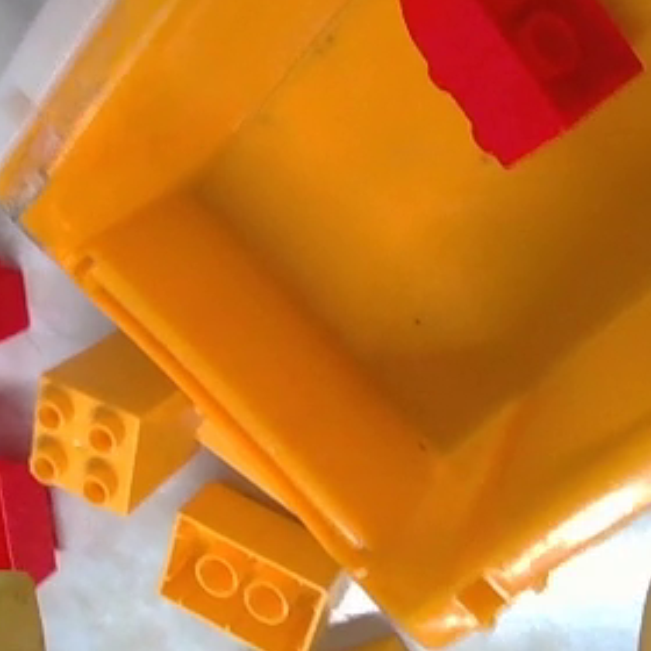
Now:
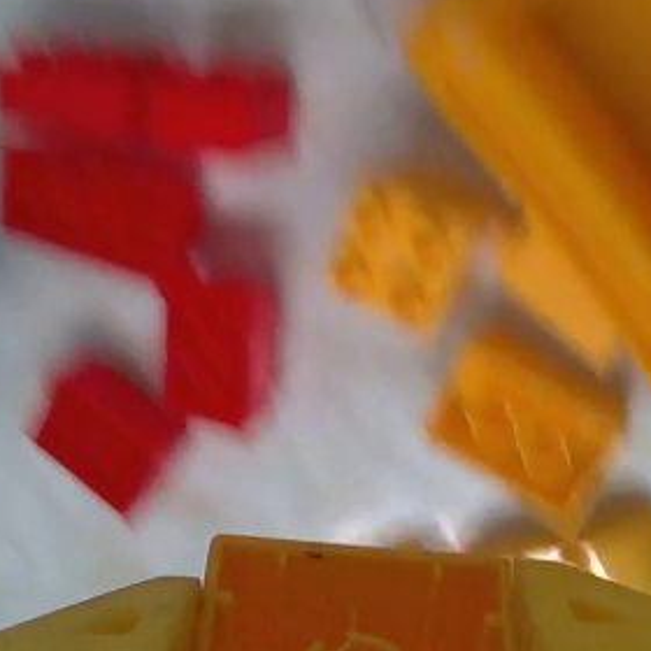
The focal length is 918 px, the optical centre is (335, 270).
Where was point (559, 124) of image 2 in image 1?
[181, 322]
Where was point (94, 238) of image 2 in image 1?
out of view
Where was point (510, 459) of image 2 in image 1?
[239, 611]
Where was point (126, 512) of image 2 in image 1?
out of view
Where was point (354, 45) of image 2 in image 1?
hidden
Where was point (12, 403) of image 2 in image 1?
out of view
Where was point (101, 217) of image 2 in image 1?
out of view
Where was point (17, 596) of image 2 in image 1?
out of view
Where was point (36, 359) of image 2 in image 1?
out of view
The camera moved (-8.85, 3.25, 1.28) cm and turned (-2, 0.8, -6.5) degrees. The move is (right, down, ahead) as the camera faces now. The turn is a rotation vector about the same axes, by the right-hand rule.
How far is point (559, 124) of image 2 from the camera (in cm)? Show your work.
Same point in image 1: (181, 322)
Lens distortion: small
With the camera's turn undone = (181, 322) rotated by (2, -0.8, 6.5) degrees = (165, 272)
Parallax in x = 165 - 559 = -394 px
Pixels from centre = 165 - 335 = -170 px
Depth = (focal length * move right - pixels from centre * move ahead) / parallax = (918 * (-8.85) - (-170) * 1.28) / (-394) = (-8124.3 - (-217.6)) / (-394) = -7906.7 / (-394) = 20.1 cm
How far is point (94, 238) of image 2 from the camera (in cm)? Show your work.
Same point in image 1: out of view, so can't triangulate
Depth ≈ 28.3 cm
